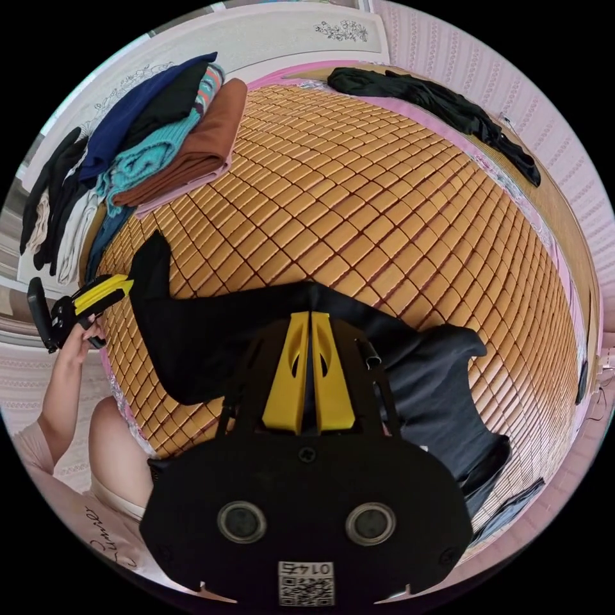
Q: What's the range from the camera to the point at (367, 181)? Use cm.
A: 21.0 cm.
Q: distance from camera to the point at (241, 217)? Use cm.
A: 22.5 cm.
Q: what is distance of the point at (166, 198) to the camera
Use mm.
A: 238 mm.
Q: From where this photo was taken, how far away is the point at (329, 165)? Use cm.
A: 22.1 cm.
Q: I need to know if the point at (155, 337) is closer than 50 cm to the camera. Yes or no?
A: Yes.
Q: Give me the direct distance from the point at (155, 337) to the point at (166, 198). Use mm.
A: 263 mm.
